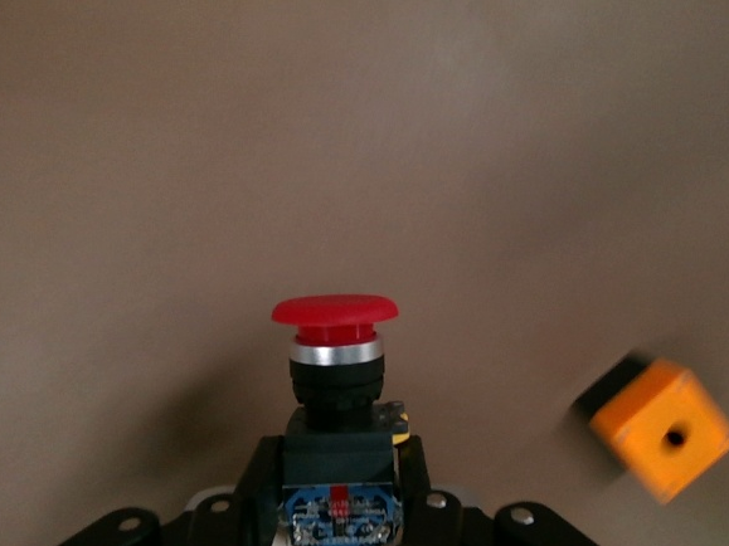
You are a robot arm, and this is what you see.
Operator: For the log: distance between the point at x=649, y=283 and the point at x=621, y=111?
[A] 146 mm
[B] 87 mm
[C] 247 mm
[D] 51 mm
Robot: A
Operator: Compute the depth of the point at x=510, y=315 in camera coordinates.
[A] 2225 mm
[B] 712 mm
[C] 1259 mm
[D] 403 mm
Robot: D
Operator: Estimate the camera's range to the point at x=506, y=149.
[A] 1723 mm
[B] 1046 mm
[C] 635 mm
[D] 386 mm
Robot: D
Operator: How far from the point at x=506, y=149 is the point at x=81, y=295?
[A] 166 mm
[B] 80 mm
[C] 345 mm
Robot: C
Operator: What's the camera's distance to the point at x=621, y=111?
[A] 279 mm
[B] 391 mm
[C] 199 mm
Robot: B
